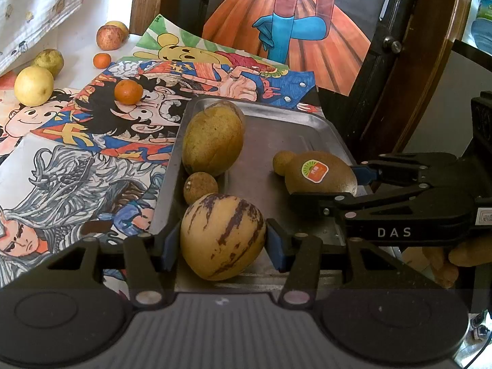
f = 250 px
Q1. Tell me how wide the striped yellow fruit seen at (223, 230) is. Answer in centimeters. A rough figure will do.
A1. About 5 centimeters.

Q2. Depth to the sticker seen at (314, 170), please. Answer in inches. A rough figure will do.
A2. Estimated at 8 inches.

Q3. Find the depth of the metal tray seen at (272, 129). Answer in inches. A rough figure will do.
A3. 13 inches or so.

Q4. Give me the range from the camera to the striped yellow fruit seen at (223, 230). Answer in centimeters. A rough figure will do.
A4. It's about 12 centimeters away.

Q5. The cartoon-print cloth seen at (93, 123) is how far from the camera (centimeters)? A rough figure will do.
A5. 26 centimeters, roughly.

